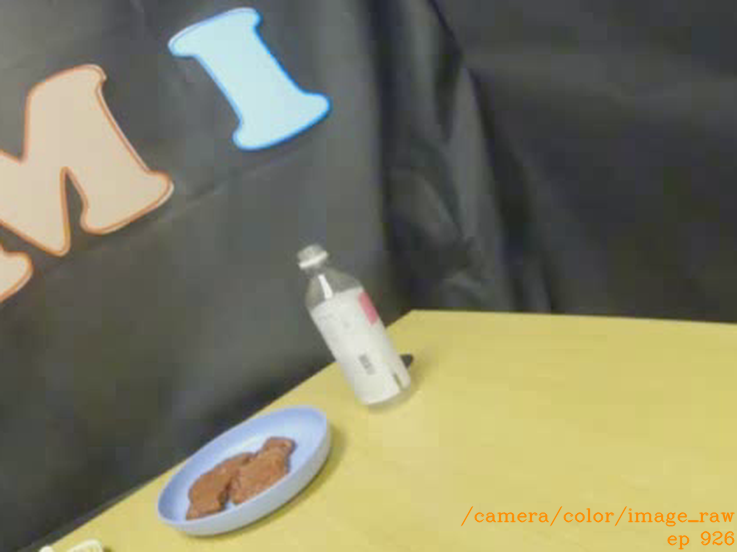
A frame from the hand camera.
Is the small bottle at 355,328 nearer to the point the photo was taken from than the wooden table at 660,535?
no
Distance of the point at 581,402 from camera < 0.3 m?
no
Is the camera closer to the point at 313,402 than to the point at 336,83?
yes
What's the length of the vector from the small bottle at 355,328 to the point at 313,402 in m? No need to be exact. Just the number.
0.21
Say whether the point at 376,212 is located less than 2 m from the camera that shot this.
yes
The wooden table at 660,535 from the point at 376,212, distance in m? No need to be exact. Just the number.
0.82
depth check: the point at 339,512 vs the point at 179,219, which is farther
point at 179,219
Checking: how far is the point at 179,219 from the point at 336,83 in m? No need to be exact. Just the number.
0.43
